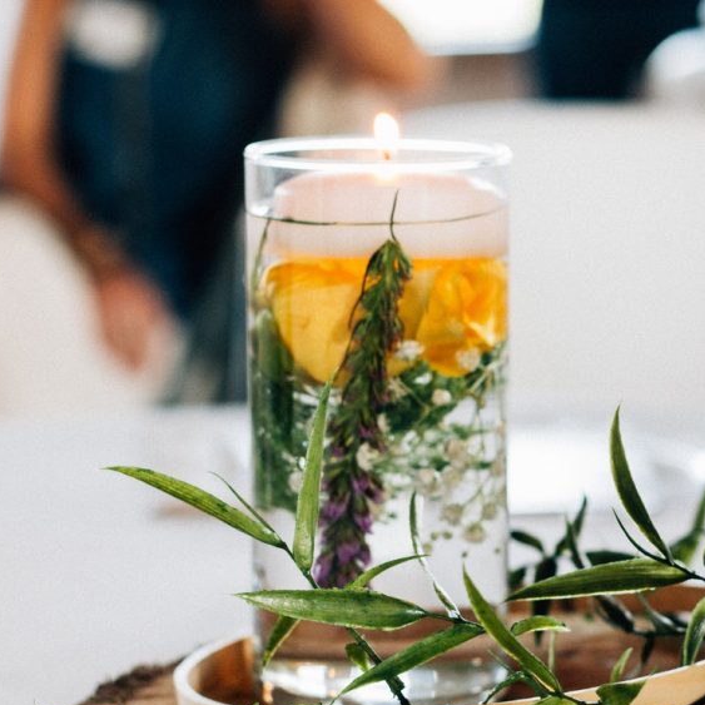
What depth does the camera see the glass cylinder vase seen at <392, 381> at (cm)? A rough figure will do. 81 cm.
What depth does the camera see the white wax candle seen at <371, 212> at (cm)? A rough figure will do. 81 cm.
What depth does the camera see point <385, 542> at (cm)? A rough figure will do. 82 cm.
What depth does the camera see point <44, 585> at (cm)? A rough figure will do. 108 cm.
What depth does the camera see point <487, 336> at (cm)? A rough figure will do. 82 cm.
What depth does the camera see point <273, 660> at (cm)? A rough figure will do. 83 cm.
